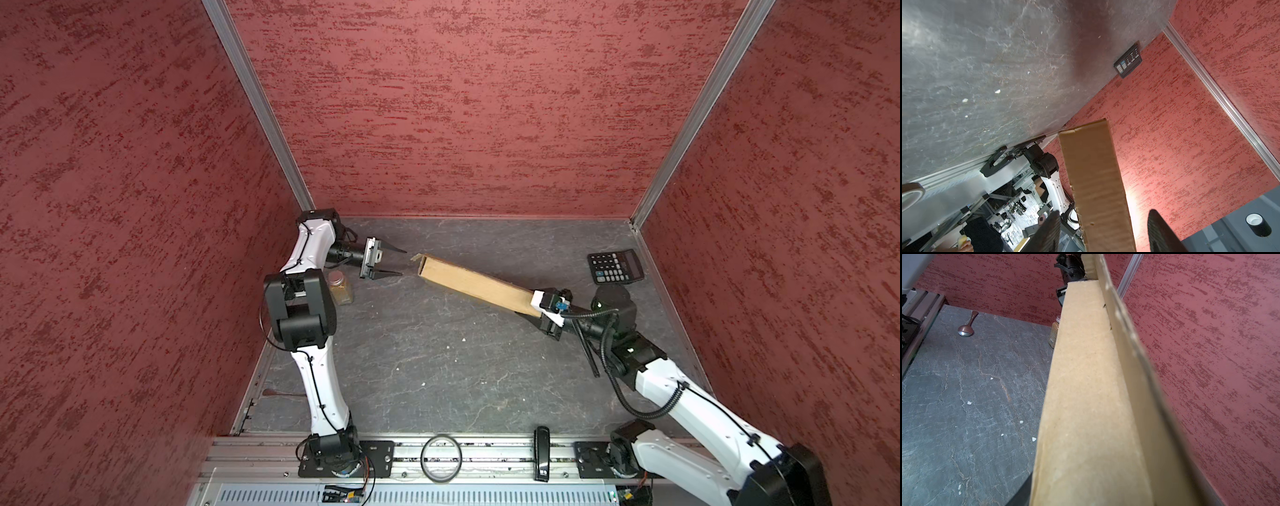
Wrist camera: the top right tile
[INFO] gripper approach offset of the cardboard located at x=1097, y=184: 5.9 centimetres
